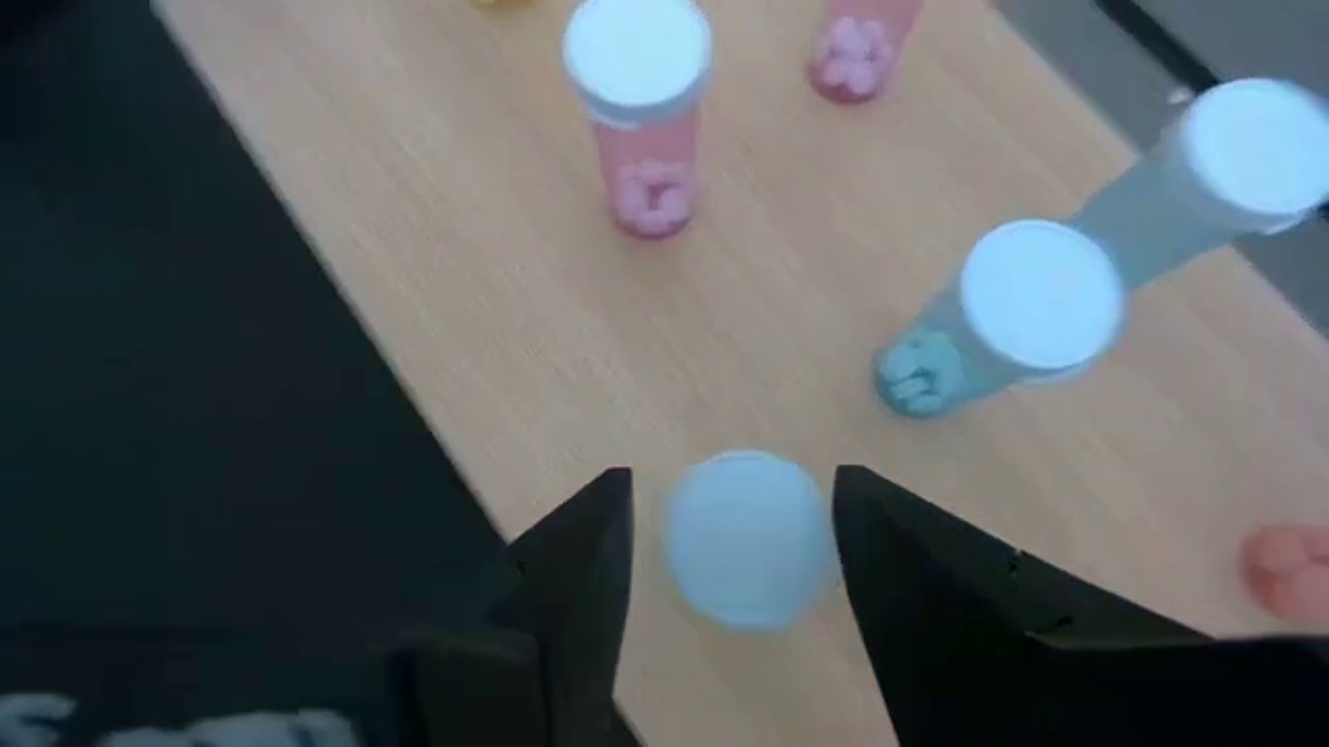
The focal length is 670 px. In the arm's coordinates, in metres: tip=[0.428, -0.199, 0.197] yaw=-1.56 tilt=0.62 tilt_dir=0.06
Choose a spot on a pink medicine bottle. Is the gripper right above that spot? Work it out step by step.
Pink medicine bottle: at (856, 63)
Going straight down, the gripper lands at: (732, 490)
Error right in the image ≈ 0.038 m
Error up in the image ≈ 0.116 m
Image right, in the arm's axes = (cos(yaw), sin(yaw)) = (cos(-1.56), sin(-1.56)) = (0.011, -1.000)
Image up, in the arm's axes = (-sin(yaw), cos(yaw)) = (1.000, 0.011)
Move = error right × image right + error up × image up = 0.038 × (0.011, -1.000) + 0.116 × (1.000, 0.011) = (0.116, -0.037) m
New position = tip + move = (0.428, -0.199) + (0.116, -0.037) = (0.544, -0.236) m
Distance to move = √(0.116² + (-0.037)²) = 0.122 m
Lined up (within 0.02 m)? 0.122 ≥ 0.02, so no
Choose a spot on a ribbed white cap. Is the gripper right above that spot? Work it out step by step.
Ribbed white cap: at (634, 40)
Going straight down, the gripper lands at: (732, 490)
Error right in the image ≈ -0.016 m
Error up in the image ≈ 0.079 m
Image right, in the arm's axes = (cos(yaw), sin(yaw)) = (cos(-1.56), sin(-1.56)) = (0.011, -1.000)
Image up, in the arm's axes = (-sin(yaw), cos(yaw)) = (1.000, 0.011)
Move = error right × image right + error up × image up = -0.016 × (0.011, -1.000) + 0.079 × (1.000, 0.011) = (0.079, 0.017) m
New position = tip + move = (0.428, -0.199) + (0.079, 0.017) = (0.507, -0.182) m
Distance to move = √(0.079² + 0.017²) = 0.081 m
Lined up (within 0.02 m)? 0.081 ≥ 0.02, so no
